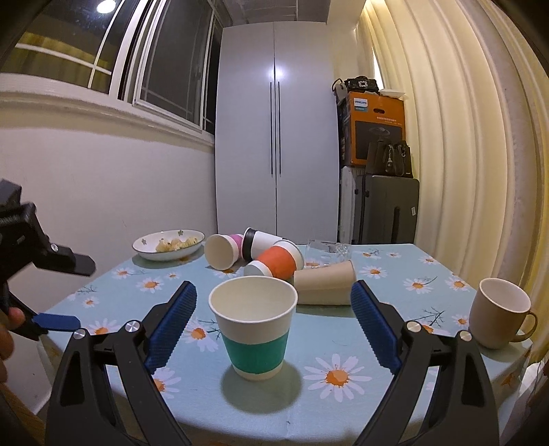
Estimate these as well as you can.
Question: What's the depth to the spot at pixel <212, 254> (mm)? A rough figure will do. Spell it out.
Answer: four hundred twenty-eight millimetres

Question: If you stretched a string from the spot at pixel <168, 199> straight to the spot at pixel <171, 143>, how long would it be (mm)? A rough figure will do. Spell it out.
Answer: three hundred twenty-three millimetres

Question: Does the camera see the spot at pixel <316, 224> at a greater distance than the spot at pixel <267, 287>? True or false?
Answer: true

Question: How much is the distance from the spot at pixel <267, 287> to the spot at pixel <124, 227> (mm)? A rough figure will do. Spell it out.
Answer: eight hundred three millimetres

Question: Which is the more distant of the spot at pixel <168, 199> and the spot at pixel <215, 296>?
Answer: the spot at pixel <168, 199>

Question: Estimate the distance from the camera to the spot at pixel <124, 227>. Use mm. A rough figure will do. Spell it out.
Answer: seven hundred twenty millimetres

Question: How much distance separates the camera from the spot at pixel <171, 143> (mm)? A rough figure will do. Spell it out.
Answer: one thousand thirty-nine millimetres

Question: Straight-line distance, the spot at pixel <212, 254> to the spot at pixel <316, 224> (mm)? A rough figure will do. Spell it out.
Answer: one thousand three hundred forty-one millimetres

